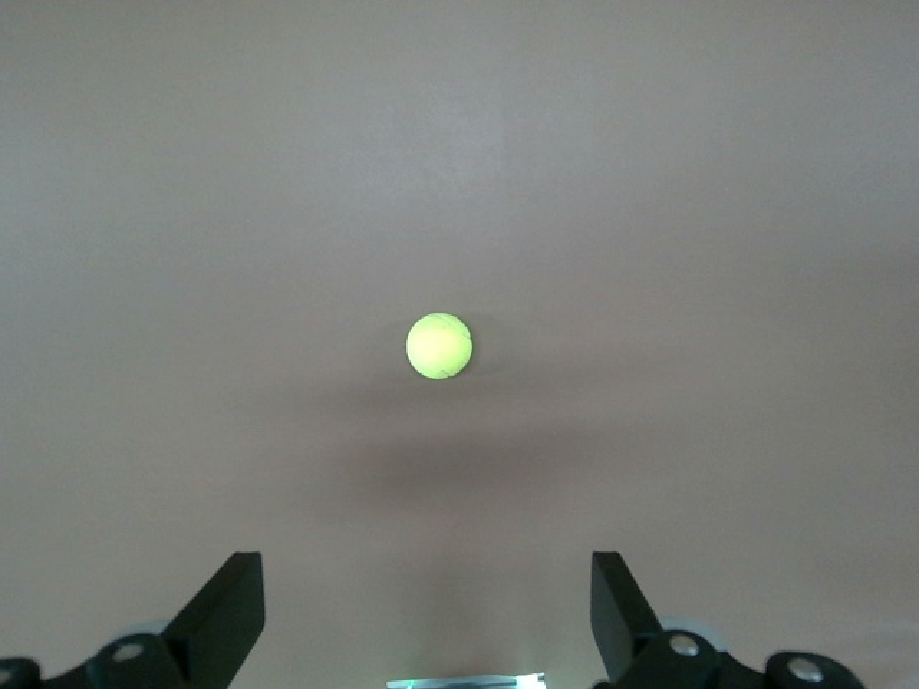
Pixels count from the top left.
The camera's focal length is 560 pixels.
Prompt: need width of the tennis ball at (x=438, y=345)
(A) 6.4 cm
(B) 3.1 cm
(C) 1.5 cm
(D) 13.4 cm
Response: (A)

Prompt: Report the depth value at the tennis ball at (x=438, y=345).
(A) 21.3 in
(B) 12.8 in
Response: (A)

